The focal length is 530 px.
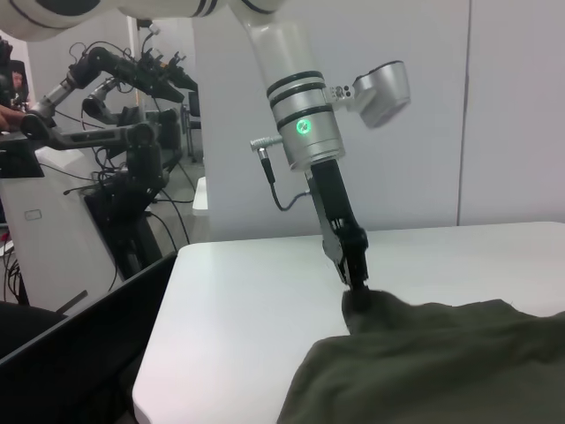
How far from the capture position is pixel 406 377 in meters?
0.43

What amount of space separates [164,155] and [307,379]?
5.630 ft

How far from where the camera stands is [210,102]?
0.81 metres

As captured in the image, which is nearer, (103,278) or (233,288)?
(233,288)

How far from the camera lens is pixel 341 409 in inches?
15.75

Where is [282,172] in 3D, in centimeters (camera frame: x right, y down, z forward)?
(-0.9, -6.5, 84.1)

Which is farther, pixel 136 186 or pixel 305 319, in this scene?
pixel 136 186

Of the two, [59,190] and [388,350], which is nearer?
[388,350]

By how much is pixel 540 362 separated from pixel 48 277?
70.09 inches

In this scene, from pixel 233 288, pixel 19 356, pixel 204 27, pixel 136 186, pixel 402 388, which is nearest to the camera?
pixel 402 388

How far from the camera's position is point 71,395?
2.049 feet

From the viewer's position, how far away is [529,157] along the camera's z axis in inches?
33.30

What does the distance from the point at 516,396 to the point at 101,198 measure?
163.0 cm

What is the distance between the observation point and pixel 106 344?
672 millimetres

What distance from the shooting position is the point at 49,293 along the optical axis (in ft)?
6.25

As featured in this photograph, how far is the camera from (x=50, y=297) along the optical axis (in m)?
1.91

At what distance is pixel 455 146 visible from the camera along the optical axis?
834 mm

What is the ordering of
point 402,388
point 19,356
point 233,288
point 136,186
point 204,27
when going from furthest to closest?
point 136,186 → point 204,27 → point 233,288 → point 19,356 → point 402,388

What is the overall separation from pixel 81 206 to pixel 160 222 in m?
0.31

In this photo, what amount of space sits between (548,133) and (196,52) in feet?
1.81

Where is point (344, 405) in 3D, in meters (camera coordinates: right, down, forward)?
(0.043, 0.144, 0.403)

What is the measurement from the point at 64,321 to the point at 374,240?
436 mm

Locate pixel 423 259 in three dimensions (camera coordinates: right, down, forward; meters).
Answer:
(0.181, 0.060, 0.715)
